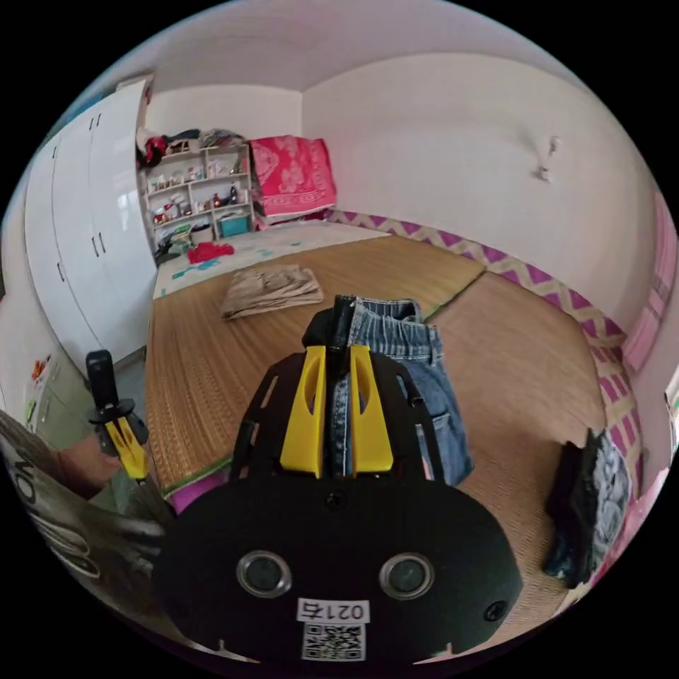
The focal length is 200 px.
1. what is distance of the woven straw mat near (211, 368) to the camera
(a) 10 in
(b) 20 in
(c) 41 in
b
2. what is distance of pixel (501, 291) to the camera
(a) 28 in
(b) 43 in
b
3. what is distance of pixel (215, 193) to the camera
(a) 68 in
(b) 105 in
(c) 162 in
(d) 249 in
a
